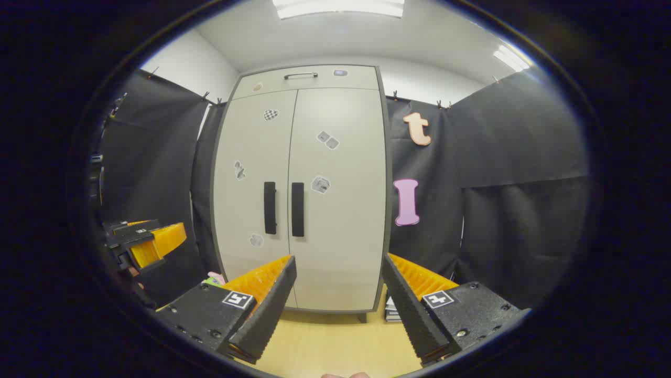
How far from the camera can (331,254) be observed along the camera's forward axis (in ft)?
1.380

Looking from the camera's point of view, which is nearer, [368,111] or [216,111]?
[368,111]

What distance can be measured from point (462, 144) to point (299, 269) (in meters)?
1.258

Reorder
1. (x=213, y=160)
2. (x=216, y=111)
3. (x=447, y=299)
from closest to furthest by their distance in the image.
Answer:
(x=447, y=299)
(x=213, y=160)
(x=216, y=111)

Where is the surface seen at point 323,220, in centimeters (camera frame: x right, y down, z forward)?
(-3.4, 7.9, 41.9)

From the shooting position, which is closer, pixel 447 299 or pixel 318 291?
pixel 447 299

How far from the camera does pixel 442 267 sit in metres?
0.945

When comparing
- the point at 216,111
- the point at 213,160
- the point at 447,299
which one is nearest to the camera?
the point at 447,299

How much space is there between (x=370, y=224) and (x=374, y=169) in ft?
0.524

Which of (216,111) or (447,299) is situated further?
(216,111)

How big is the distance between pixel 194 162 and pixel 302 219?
1.065 m

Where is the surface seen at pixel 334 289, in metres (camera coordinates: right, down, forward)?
(-0.006, 0.324, 0.425)

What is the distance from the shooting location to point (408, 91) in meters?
1.010

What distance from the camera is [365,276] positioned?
42.2 cm

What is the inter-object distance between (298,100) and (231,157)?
0.273 metres

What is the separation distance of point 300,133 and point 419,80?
1362 millimetres

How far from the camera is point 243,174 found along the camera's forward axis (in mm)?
413

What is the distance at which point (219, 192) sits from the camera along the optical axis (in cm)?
41.1

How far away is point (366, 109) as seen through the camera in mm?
420

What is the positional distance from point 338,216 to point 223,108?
122.2cm

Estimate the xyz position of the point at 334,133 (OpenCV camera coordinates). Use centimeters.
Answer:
(-0.7, -18.0, 41.9)

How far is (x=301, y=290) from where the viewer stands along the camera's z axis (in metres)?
0.426

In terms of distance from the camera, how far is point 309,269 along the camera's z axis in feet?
1.383
